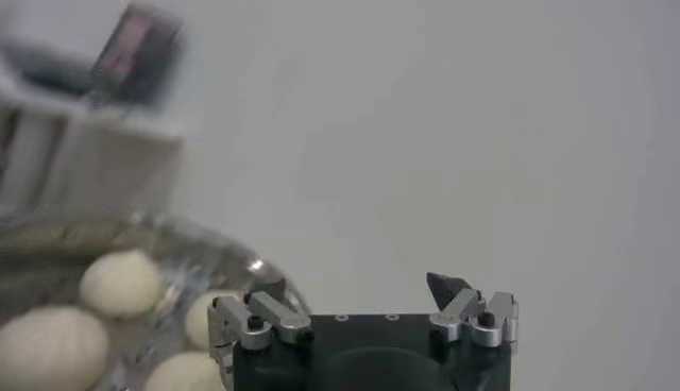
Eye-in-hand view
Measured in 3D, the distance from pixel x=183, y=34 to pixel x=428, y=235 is 34.3 in.
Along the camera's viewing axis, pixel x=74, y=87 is 30.4 in out.
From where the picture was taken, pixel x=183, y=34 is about 37.4 in away.
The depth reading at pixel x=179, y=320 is 14.9 in.
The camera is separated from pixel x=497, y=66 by 19.7 in.
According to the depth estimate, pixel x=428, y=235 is 20.5 in from the camera.
